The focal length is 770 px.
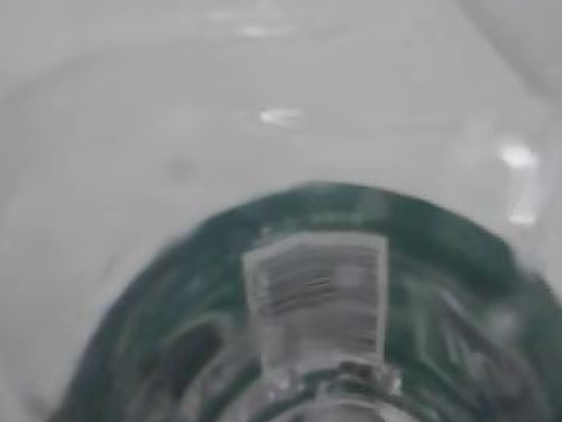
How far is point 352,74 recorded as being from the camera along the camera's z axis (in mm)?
448

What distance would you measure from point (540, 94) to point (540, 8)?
5.3cm

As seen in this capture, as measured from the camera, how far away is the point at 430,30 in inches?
18.63

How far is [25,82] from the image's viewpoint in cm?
35.6

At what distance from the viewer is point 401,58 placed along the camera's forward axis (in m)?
0.46

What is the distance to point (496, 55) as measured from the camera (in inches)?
19.14

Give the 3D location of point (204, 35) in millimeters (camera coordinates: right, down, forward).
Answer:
(-41, -96, 423)

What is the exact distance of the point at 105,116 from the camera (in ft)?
1.21

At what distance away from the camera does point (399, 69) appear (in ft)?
1.51

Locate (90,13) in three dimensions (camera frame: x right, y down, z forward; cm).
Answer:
(-9.5, -9.9, 39.2)

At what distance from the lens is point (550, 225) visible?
44.0 centimetres

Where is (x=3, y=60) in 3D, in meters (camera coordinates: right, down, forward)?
(-0.123, -0.068, 0.355)

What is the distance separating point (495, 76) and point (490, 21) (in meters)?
0.04

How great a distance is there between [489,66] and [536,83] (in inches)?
1.25

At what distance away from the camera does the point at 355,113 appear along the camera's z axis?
1.445ft
